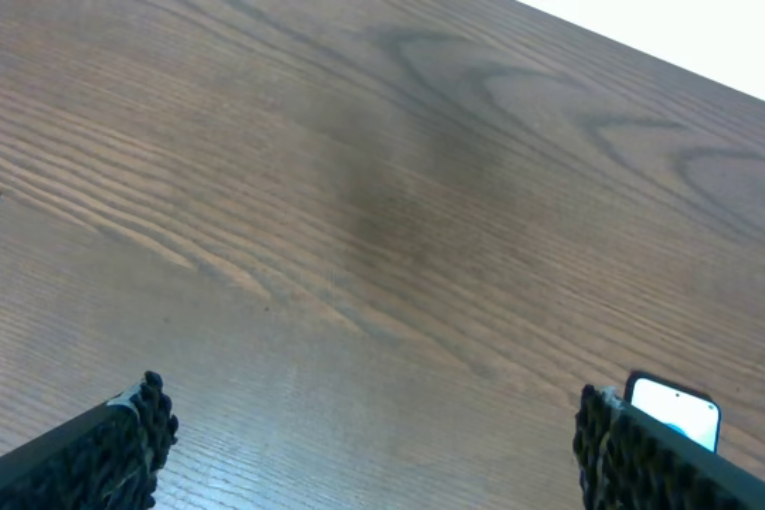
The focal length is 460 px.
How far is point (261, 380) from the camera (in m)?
0.330
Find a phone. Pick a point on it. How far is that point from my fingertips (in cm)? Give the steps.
Where the fingertips would meet: pixel (373, 418), depth: about 9.5 cm
Phone: pixel (683, 408), depth: about 35.5 cm
Ahead = object depth - fingertip depth = 35.5 - 9.5 = 26.0 cm
Right of the fingertips: about 23.9 cm
Down from the fingertips: about 8.6 cm
Distance = sqrt(ahead^2 + right^2 + down^2) = sqrt(26.0^2 + 23.9^2 + 8.6^2) = 36.3 cm
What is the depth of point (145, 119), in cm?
36.8
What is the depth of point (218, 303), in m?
0.340
